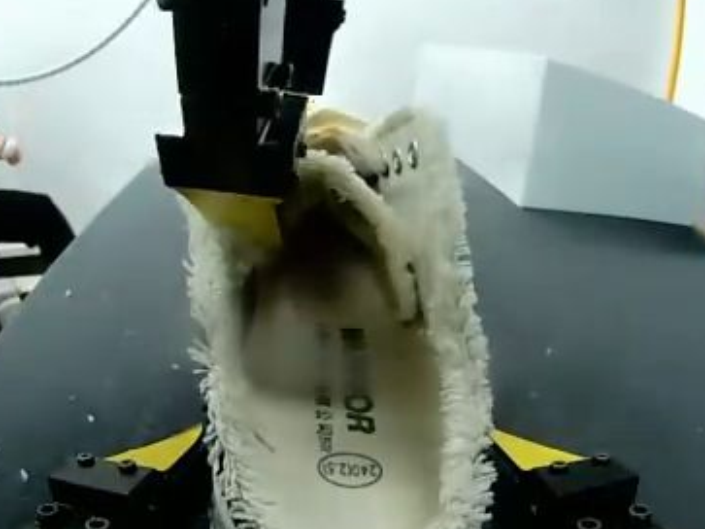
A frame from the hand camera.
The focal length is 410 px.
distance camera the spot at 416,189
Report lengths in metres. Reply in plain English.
0.128 m, roughly.
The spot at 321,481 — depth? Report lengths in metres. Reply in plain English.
Roughly 0.094 m.
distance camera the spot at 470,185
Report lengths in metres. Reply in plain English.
About 0.401 m.
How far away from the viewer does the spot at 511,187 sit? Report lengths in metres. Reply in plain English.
The depth is 0.375 m.
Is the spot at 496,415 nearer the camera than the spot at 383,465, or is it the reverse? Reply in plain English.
It's the spot at 383,465.
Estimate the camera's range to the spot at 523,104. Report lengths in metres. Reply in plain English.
Approximately 0.340 m.
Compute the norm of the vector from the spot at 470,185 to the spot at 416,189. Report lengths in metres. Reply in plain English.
I get 0.297 m.
